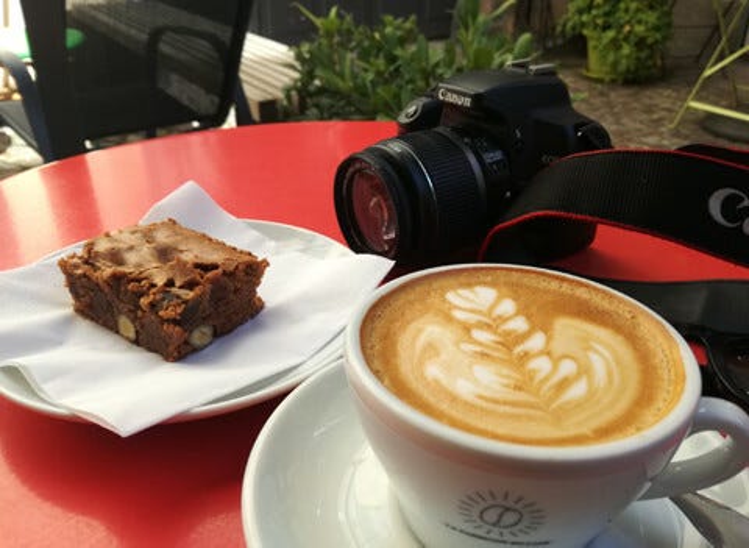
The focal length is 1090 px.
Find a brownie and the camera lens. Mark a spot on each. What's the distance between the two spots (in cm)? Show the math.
Brownie: pixel (164, 286), depth: about 41.8 cm
Camera lens: pixel (420, 194), depth: about 47.4 cm
Difference in the image plane: about 10.8 cm
Depth difference = 47.4 - 41.8 = 5.6 cm
Distance = sqrt(difference in the image plane^2 + depth difference^2) = sqrt(10.8^2 + 5.6^2) = 12.2 cm
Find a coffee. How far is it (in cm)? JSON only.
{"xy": [523, 355], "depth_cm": 33.2}
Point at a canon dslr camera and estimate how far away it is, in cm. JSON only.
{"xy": [459, 163], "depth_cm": 48.8}
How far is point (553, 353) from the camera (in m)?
0.332
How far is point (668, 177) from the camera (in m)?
0.444
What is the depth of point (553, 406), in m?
0.317
